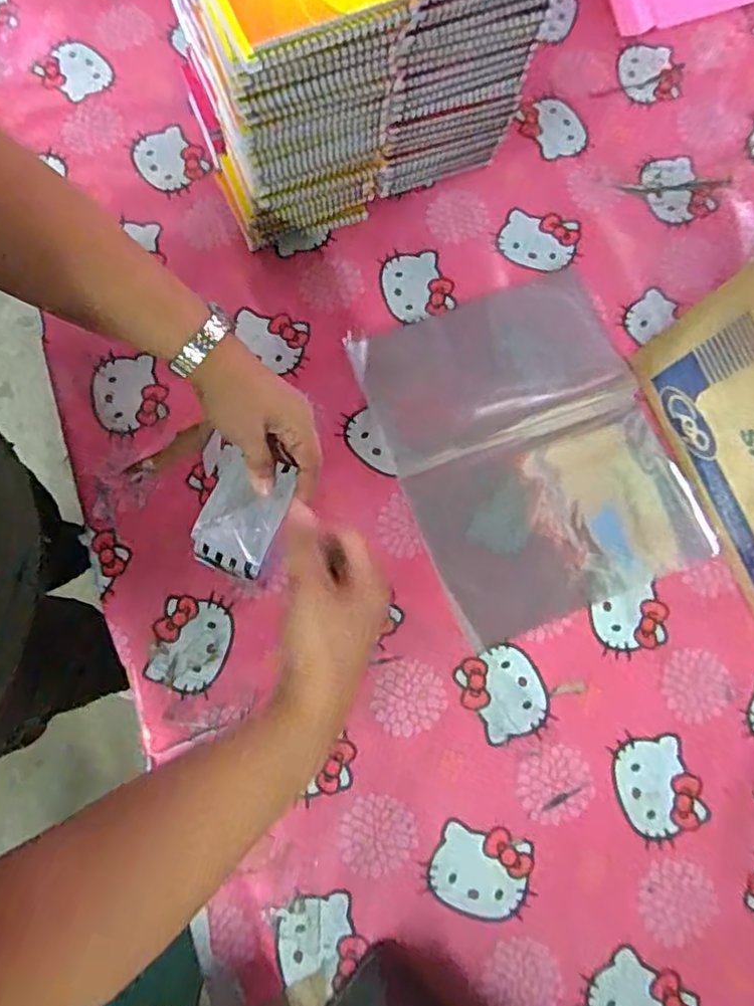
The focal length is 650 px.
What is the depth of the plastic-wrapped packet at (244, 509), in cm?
49.2
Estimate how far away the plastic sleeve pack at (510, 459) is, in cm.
63.5
